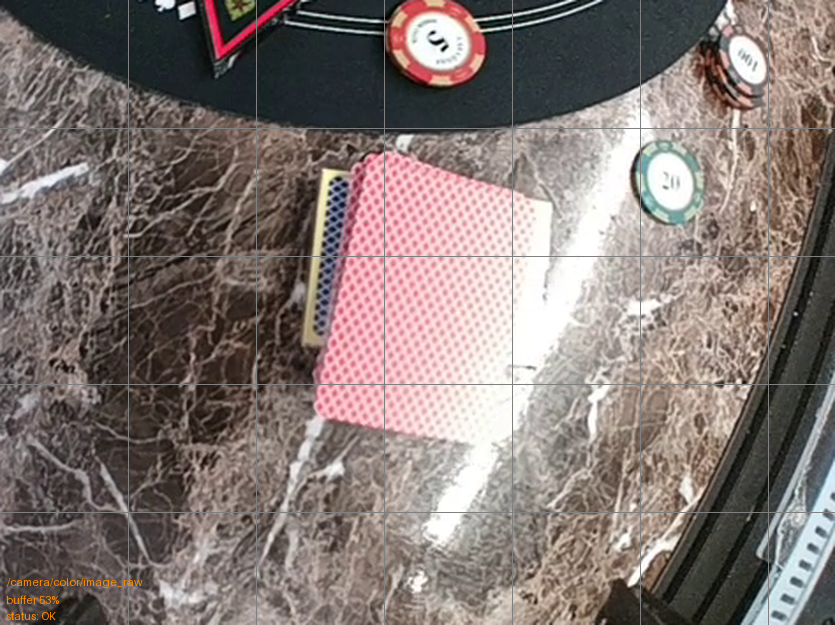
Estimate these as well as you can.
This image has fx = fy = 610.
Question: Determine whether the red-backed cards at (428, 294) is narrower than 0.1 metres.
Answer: Yes.

